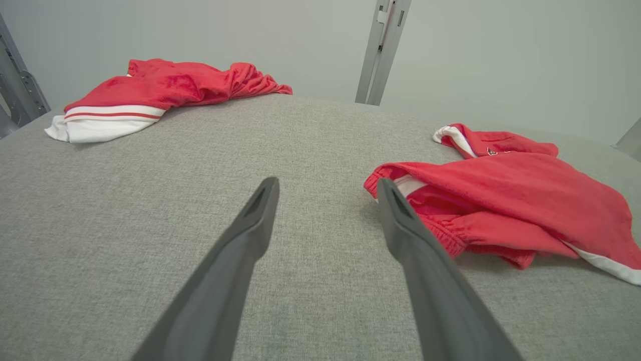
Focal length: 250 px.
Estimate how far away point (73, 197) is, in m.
0.196
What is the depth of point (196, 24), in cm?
62.2
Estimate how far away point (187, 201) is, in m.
0.206
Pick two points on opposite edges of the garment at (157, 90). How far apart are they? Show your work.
Real span ≈ 26.3 cm
Edge pixels: (54, 116), (254, 66)
Apparent span = √((254 - 54)² + (116 - 66)²) = 206 px
